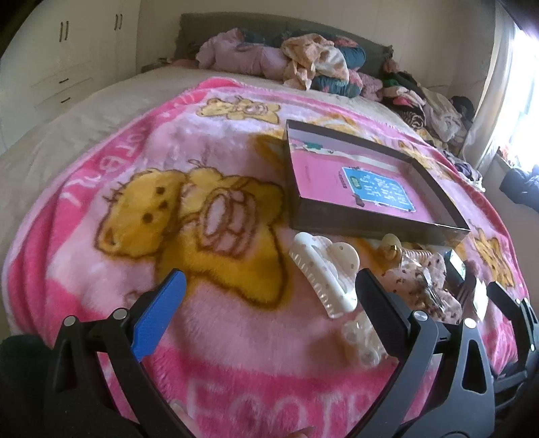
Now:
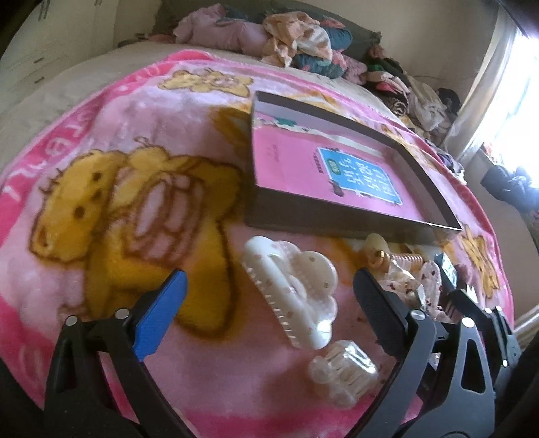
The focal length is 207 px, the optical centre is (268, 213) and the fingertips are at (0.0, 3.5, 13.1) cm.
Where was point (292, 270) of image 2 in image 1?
[327, 256]
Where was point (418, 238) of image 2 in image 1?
[429, 238]
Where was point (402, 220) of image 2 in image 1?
[412, 221]
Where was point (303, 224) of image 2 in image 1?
[333, 226]
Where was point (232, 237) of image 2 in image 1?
[281, 236]
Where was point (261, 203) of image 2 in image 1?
[303, 209]
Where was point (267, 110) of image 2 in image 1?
[297, 136]
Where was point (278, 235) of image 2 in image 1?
[316, 233]
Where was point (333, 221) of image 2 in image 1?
[356, 224]
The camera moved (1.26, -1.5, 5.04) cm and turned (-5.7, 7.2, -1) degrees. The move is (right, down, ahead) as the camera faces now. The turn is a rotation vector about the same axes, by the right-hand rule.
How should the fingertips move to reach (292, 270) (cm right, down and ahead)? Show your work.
In image 1: (327, 256)
Lens distortion: small
Without the rotation = (327, 256) rotated by (5.7, -7.2, 1) degrees = (298, 235)
Shift in y = 235 - 270 = -35 px
Pixels from centre = 235 - 213 = 22 px
Depth = (focal length · move down - pixels from centre · move ahead) / shift = (207 · (-1.5) - 22 · 5.04) / (-35) = (-310.5 - 110.88) / (-35) = -421.38 / (-35) = 12.0 cm
Right of the camera = (x - centre x) · depth / focal length = (292 - 268) · 12.0 / 207 = 1.4 cm
Down from the camera = (y - centre y) · depth / focal length = (270 - 213) · 12.0 / 207 = 3.3 cm
From the fingertips = (right, down, depth) - fingertips = (1.4, 3.3, 12.0) - (0.0, 3.5, 13.1) = (1.4, -0.2, -1.1) cm
Between the fingers? yes
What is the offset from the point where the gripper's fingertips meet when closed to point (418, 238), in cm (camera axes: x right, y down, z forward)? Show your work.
In image 1: (429, 238)
Lens distortion: too large to triangulate
Depth by eye ≈ 19.1 cm
Right of the camera ≈ 17.2 cm
Down from the camera ≈ 2.8 cm
From the fingertips = (right, down, depth) - fingertips = (17.2, 2.8, 19.1) - (0.0, 3.5, 13.1) = (17.2, -0.7, 6.0) cm
Between the fingers? no
